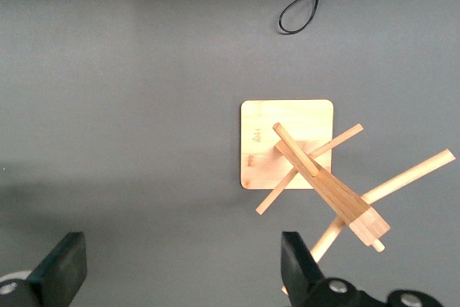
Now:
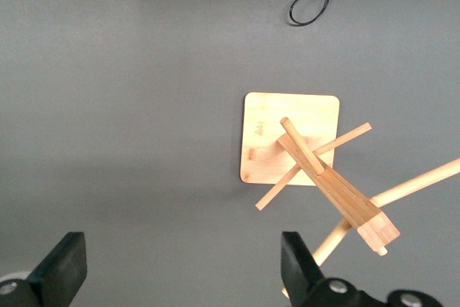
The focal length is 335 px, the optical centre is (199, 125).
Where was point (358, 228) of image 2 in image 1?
[350, 225]
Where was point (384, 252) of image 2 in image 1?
[380, 248]
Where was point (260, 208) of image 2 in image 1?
[260, 212]
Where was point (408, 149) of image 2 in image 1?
[404, 148]
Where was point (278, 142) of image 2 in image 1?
[276, 148]
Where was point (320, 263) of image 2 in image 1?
[317, 261]
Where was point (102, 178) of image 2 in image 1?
[106, 192]
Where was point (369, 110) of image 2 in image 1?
[363, 112]
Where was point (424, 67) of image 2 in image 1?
[413, 67]
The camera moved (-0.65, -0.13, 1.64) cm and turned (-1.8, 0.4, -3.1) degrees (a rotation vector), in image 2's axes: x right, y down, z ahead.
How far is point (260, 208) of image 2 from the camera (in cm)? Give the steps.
Same point in image 1: (260, 212)
Lens distortion: small
Without the rotation = (260, 212) rotated by (1.8, -0.4, 3.1) degrees = (253, 204)
Shift in x = 253 - 260 = -7 px, too small to triangulate
Depth by eye ≈ 43.7 cm
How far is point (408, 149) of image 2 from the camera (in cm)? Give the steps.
Same point in image 1: (404, 148)
Lens distortion: small
Without the rotation = (404, 148) rotated by (1.8, -0.4, 3.1) degrees = (399, 148)
Shift in x = 399 - 408 = -9 px, too small to triangulate
Depth by eye ≈ 57.9 cm
